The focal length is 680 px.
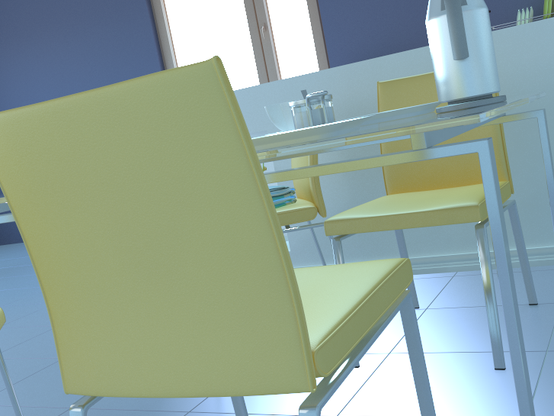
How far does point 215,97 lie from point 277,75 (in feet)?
14.8

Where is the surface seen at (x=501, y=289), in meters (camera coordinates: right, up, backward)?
(0.31, -0.11, -0.92)

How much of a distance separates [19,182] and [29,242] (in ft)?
0.29

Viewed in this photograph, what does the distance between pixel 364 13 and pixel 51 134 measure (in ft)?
13.7

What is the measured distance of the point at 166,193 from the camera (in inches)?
28.6

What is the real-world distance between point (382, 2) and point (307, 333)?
4164mm

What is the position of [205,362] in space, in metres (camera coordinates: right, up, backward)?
(-0.08, -0.18, -0.77)

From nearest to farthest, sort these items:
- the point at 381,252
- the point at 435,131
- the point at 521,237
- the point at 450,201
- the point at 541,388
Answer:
1. the point at 435,131
2. the point at 541,388
3. the point at 450,201
4. the point at 521,237
5. the point at 381,252

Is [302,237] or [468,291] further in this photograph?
[302,237]

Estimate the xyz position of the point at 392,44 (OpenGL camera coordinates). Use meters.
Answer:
(0.79, 1.11, -4.58)

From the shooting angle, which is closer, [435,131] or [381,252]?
[435,131]

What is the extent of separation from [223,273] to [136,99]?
207 millimetres

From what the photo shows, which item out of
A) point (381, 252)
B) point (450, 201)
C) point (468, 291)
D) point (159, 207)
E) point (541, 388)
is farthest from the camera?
point (381, 252)

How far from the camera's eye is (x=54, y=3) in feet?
19.3

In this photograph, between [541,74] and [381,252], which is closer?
[541,74]

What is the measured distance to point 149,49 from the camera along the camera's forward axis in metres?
5.52

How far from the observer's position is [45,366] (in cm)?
225

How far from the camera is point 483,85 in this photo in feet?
4.02

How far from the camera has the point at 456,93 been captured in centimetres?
124

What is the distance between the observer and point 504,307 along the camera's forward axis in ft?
3.03

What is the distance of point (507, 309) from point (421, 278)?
4.95 feet

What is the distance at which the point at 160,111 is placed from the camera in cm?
69

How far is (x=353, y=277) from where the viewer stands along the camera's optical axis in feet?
3.30
